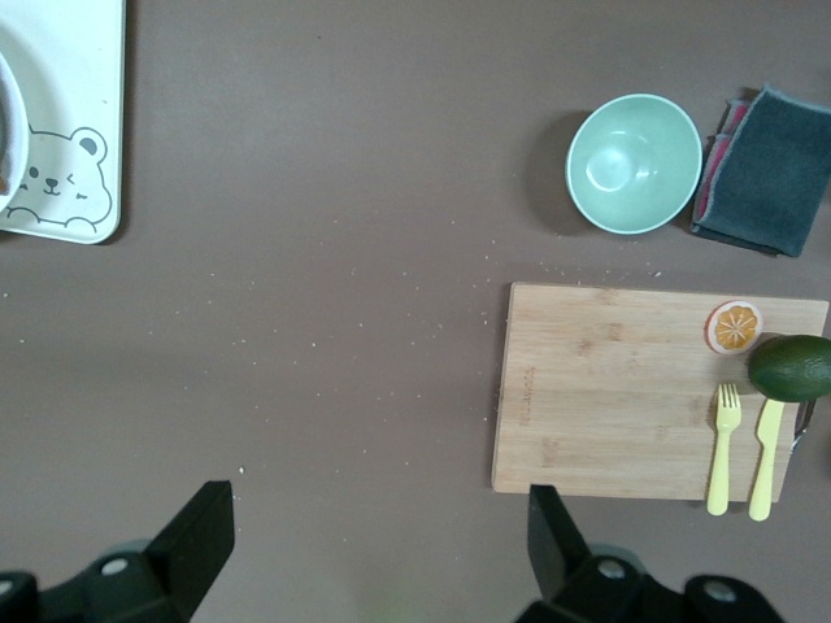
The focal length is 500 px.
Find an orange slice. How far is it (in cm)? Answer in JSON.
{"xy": [734, 323], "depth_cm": 51.2}
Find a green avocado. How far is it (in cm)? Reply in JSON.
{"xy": [788, 366], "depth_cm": 47.2}
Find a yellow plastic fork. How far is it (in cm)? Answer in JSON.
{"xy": [729, 414], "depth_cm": 52.7}
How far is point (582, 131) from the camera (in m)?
0.445
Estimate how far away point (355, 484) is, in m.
0.575
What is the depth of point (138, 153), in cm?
48.9
